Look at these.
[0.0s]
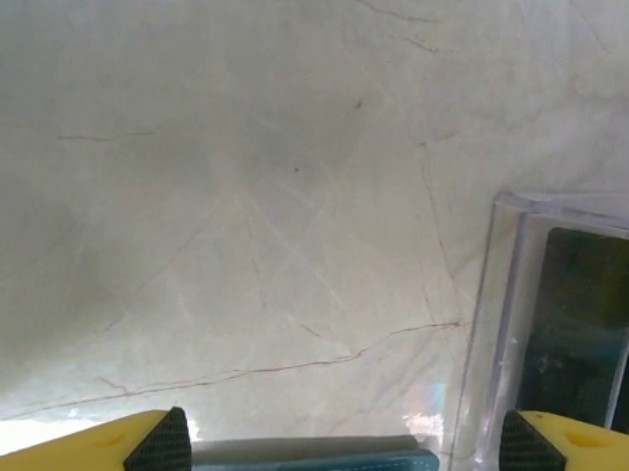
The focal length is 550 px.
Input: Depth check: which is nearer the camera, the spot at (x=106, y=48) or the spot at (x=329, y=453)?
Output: spot at (x=106, y=48)
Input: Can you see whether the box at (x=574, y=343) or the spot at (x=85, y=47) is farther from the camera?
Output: box at (x=574, y=343)
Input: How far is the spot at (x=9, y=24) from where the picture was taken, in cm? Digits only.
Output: 9.3
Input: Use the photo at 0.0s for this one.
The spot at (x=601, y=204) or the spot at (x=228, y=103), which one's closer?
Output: spot at (x=228, y=103)
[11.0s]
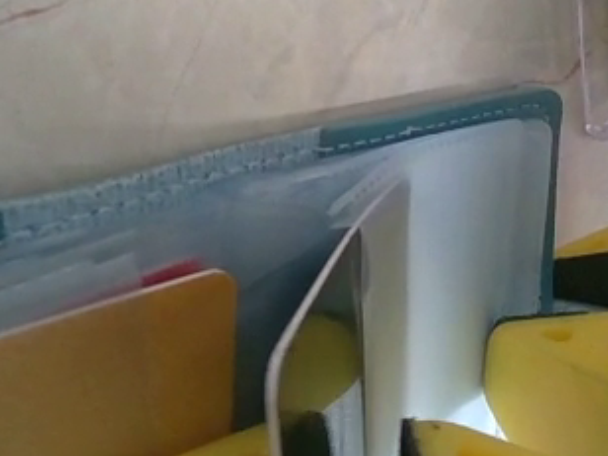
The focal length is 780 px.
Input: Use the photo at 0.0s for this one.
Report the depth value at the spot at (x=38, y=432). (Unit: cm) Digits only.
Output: 11.1
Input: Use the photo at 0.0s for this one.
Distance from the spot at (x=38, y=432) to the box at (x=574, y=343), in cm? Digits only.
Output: 15.2
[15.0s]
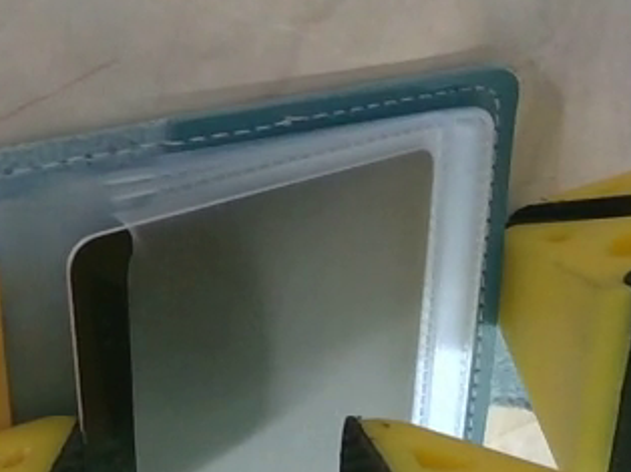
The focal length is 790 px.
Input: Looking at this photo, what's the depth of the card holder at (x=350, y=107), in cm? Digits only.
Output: 10.7
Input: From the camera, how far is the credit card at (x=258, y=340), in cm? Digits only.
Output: 10.5
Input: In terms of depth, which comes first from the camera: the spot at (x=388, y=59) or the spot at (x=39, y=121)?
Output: spot at (x=39, y=121)
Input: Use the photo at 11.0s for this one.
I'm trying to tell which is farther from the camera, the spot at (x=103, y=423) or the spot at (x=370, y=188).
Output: spot at (x=370, y=188)
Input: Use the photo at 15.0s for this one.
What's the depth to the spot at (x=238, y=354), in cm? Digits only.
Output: 10.3
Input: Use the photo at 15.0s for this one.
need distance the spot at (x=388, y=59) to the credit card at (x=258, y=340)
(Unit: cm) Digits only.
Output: 4.2
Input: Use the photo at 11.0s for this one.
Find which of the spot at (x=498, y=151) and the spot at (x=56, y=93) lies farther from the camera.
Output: spot at (x=498, y=151)
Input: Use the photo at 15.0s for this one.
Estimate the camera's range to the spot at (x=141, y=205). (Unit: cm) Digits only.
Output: 8.8
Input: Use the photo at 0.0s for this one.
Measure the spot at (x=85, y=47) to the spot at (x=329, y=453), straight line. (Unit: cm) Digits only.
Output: 11.7
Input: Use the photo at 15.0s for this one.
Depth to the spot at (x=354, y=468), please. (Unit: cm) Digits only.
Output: 9.0
